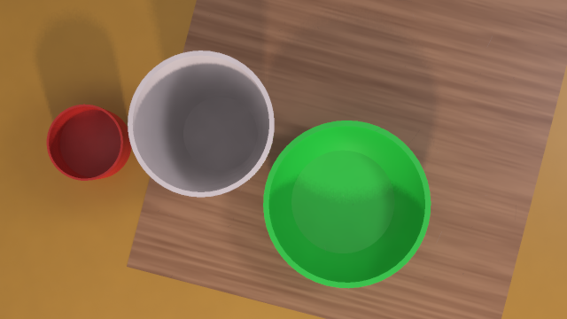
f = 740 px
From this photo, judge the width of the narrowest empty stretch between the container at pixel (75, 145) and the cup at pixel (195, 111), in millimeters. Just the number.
33
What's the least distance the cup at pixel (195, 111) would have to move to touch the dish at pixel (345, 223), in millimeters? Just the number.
10
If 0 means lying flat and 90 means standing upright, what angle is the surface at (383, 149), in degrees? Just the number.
58
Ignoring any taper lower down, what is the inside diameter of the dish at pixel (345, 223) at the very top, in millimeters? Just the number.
115
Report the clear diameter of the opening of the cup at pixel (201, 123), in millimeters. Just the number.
83
